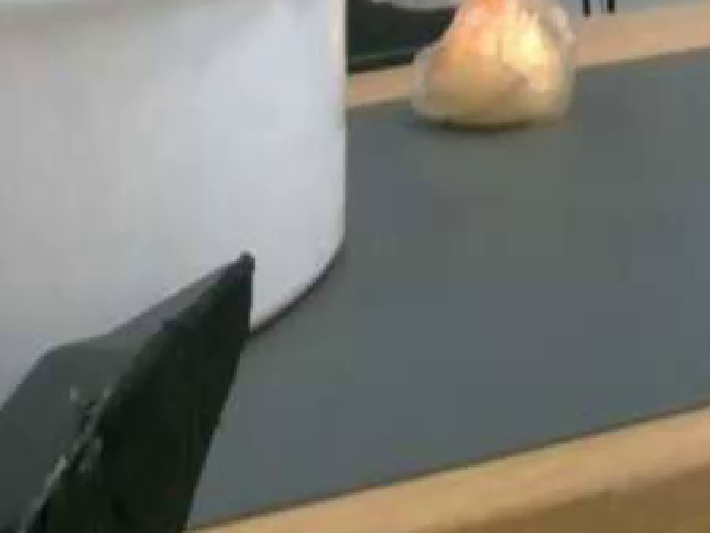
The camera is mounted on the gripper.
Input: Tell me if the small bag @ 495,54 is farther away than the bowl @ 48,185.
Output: yes
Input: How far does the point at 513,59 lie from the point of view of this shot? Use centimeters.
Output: roughly 41.0 centimeters
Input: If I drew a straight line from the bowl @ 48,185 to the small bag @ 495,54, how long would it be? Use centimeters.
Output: roughly 26.1 centimeters
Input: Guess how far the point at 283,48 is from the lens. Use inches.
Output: roughly 9.6 inches
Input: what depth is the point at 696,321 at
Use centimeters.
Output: roughly 21.6 centimeters
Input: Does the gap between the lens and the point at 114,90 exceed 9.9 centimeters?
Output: yes
